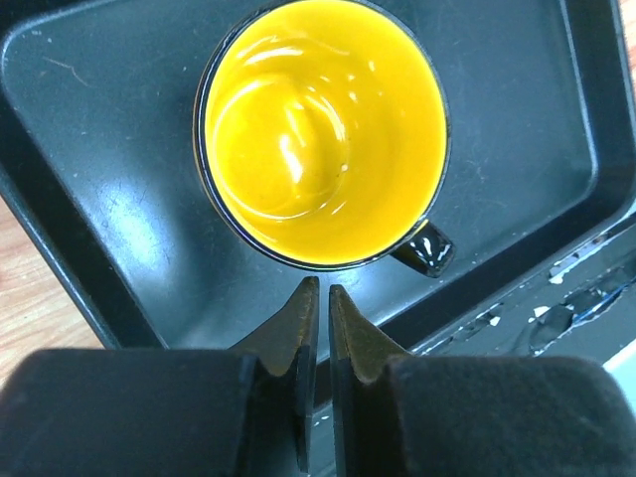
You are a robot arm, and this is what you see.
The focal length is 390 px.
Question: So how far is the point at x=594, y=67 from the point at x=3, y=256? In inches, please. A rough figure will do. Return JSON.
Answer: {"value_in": 14}

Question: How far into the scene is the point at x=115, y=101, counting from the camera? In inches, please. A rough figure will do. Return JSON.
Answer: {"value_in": 7}

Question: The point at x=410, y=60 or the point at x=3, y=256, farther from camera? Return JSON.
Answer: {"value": "point at x=3, y=256"}

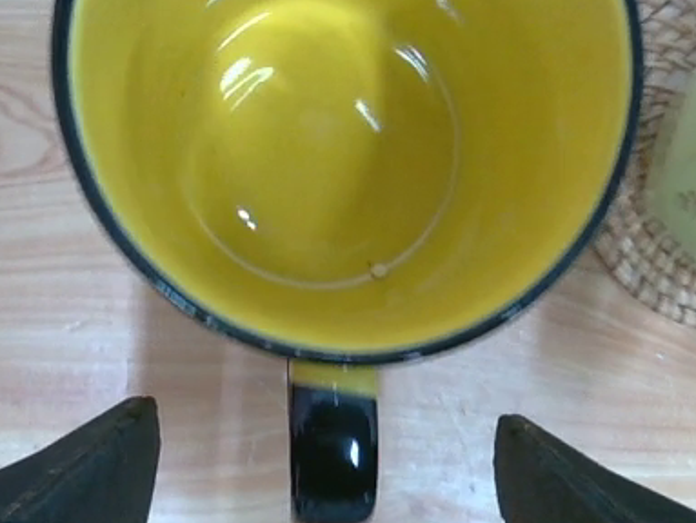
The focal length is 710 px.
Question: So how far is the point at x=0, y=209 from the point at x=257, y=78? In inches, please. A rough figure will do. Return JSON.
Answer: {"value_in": 3}

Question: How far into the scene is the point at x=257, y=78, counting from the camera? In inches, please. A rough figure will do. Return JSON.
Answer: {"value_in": 7}

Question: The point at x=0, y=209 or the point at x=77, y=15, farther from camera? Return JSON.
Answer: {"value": "point at x=0, y=209"}

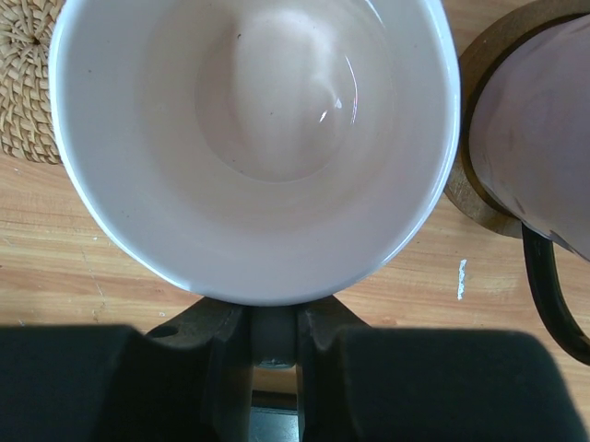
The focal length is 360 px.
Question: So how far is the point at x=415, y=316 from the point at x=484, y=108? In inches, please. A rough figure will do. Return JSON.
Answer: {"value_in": 5}

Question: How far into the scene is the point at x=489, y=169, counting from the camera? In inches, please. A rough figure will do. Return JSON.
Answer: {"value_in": 6}

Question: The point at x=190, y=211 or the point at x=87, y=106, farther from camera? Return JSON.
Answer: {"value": "point at x=190, y=211"}

